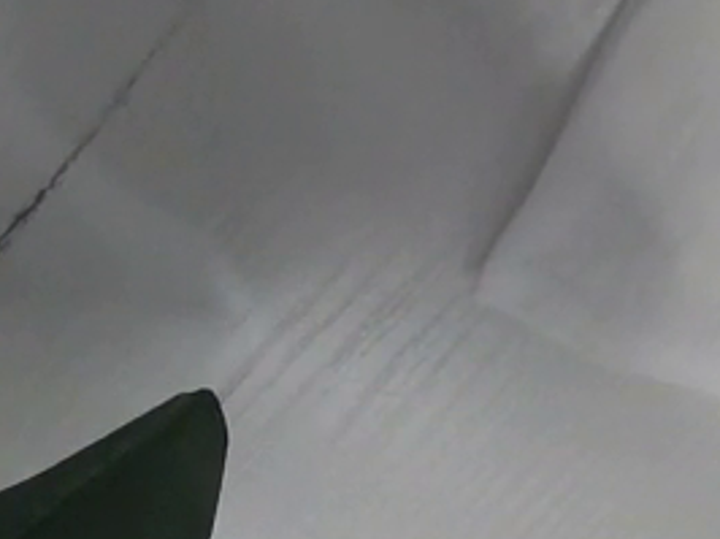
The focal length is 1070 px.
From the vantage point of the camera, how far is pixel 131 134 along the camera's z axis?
15.7cm

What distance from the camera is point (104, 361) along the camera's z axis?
17.0 centimetres

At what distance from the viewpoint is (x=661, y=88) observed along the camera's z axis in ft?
0.515

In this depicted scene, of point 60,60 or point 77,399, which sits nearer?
point 60,60

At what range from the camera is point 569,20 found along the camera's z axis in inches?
6.01

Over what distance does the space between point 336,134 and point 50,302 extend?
50 mm

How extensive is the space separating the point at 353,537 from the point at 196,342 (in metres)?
0.046

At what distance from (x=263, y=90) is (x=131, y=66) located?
0.72 inches

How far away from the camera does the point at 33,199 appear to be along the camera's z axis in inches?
6.29

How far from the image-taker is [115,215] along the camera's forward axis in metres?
0.161

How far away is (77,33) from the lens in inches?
5.94

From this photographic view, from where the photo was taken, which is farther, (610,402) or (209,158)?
(610,402)

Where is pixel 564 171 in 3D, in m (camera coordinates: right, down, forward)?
(0.032, -0.015, 0.162)

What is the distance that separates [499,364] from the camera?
0.572 feet

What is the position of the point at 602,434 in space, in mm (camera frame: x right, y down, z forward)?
(42, 29, 181)

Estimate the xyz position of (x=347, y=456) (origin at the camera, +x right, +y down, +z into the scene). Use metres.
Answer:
(-0.002, 0.031, 0.180)

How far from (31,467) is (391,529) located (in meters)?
0.060

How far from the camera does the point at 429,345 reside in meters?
0.172

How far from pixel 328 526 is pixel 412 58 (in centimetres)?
8.2

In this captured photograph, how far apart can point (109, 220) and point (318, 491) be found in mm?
57
